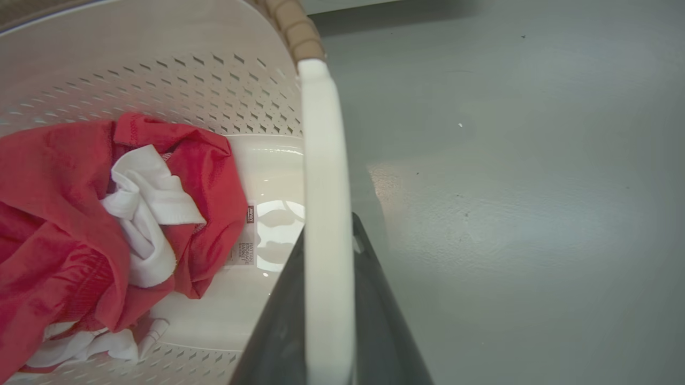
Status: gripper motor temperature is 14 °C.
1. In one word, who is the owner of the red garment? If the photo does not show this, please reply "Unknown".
Unknown
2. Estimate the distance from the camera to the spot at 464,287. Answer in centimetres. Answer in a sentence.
The camera is 20.1 centimetres from the spot at 464,287.
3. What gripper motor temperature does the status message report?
The reported gripper motor temperature is 14 °C.
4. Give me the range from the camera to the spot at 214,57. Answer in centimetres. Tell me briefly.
Roughly 13.6 centimetres.
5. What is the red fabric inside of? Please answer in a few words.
A light-coloured plastic basket.
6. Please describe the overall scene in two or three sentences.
A light-coloured plastic basket with a perforated side holds red and white fabric items. The basket stands on a smooth grey surface, which fills the right side of the view. Dark, blurred parts, probably belonging to the gripper, appear near the bottom centre.
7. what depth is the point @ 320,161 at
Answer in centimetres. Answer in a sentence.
I'd estimate 6.4 centimetres.
